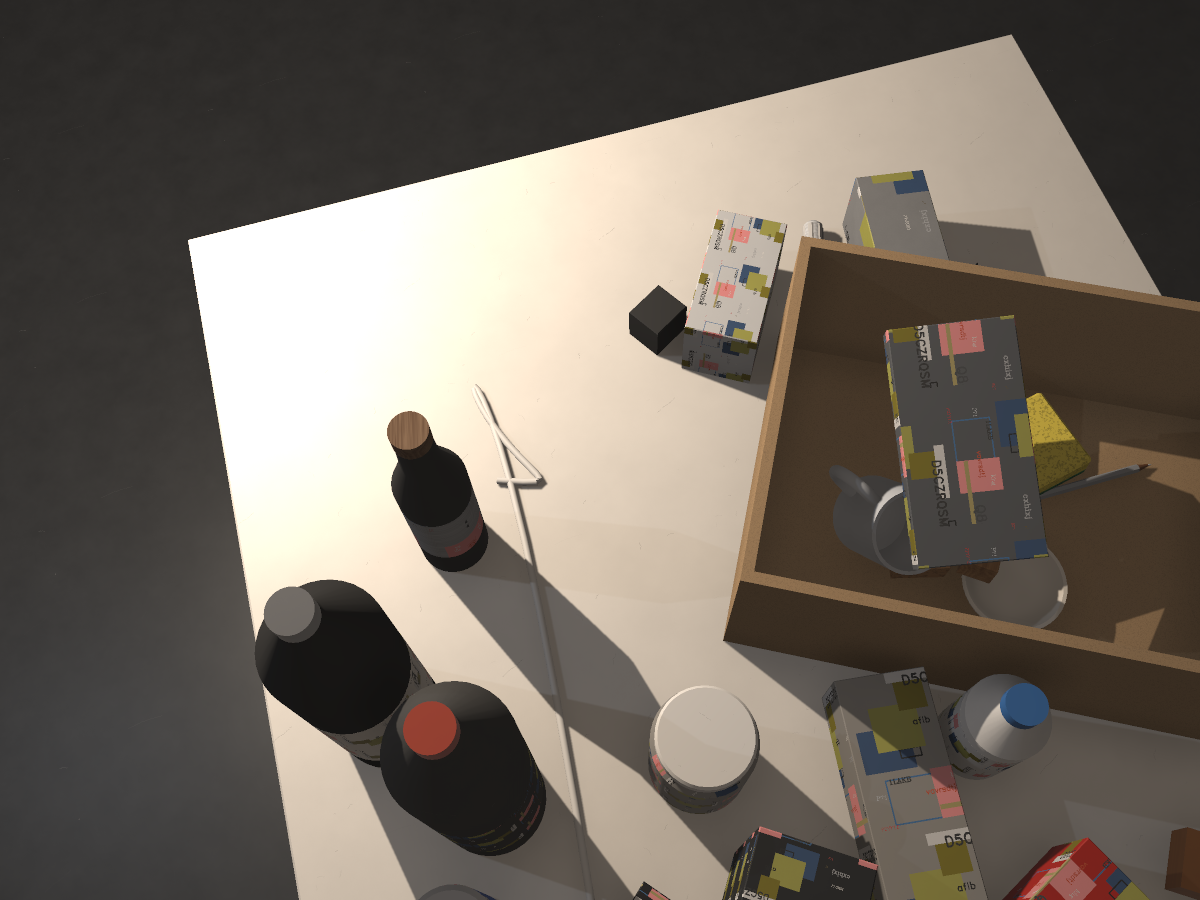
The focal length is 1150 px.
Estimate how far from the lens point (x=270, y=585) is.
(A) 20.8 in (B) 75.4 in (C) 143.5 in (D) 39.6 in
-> (D) 39.6 in
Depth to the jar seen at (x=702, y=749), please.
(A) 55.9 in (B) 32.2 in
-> (B) 32.2 in
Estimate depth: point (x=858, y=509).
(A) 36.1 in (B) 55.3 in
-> (A) 36.1 in
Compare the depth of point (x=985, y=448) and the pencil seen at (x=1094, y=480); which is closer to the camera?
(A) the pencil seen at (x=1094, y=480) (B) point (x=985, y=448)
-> (B) point (x=985, y=448)
